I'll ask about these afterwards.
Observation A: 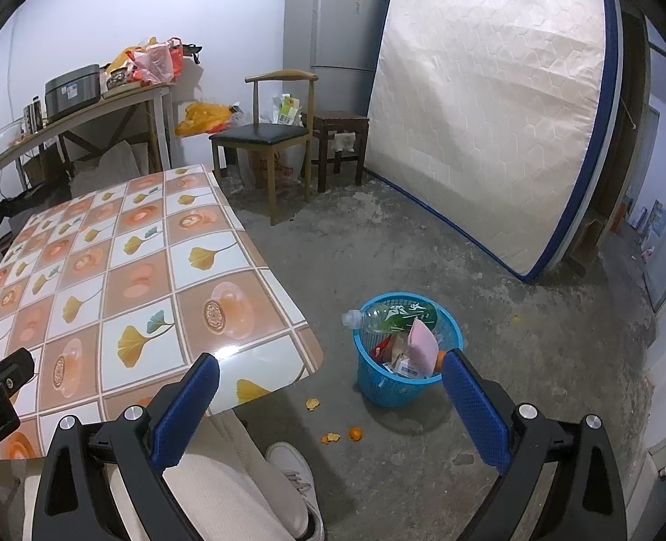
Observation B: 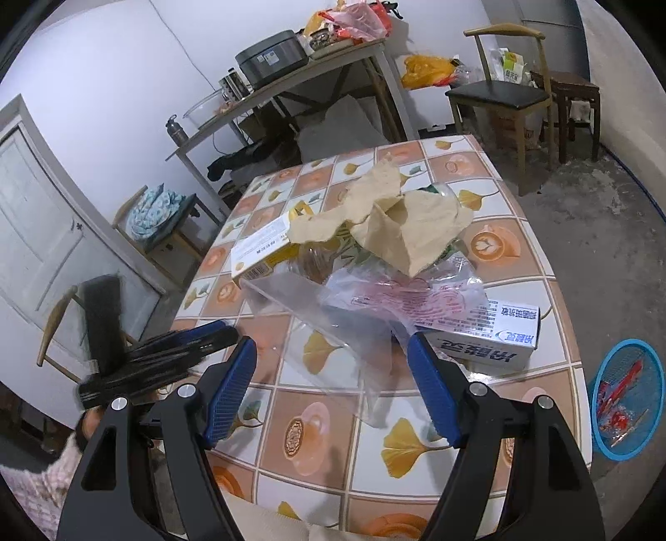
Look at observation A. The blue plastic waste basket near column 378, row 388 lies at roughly 58 cm from the camera.
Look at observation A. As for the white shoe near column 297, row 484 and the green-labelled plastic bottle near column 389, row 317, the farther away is the green-labelled plastic bottle.
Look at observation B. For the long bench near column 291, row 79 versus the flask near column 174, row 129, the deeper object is the flask.
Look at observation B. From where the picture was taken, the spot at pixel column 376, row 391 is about 22 cm away.
